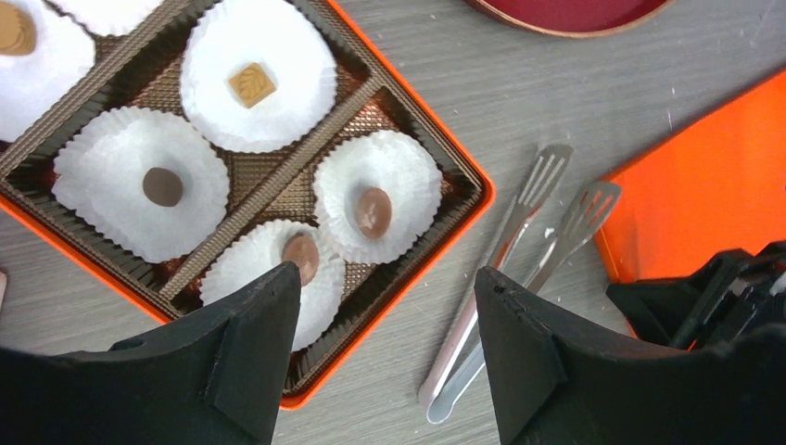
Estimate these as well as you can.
Dragging both straight at the camera, does the white paper cup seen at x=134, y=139 reach it after the orange lid? No.
From the wrist camera's view, which side of the white paper cup faces toward the gripper: right or left? Right.
Starting your eye at the orange lid in the image and moving it to the white paper cup, does your gaze move right or left? Left.
Using a heat-style depth colormap where near is light and far is dark, would the orange lid or the white paper cup be the lighter patch? Answer the orange lid or the white paper cup. The white paper cup.
Pushing the orange lid from its left side in the image, would it travel toward the middle or the edge of the photo? The edge.
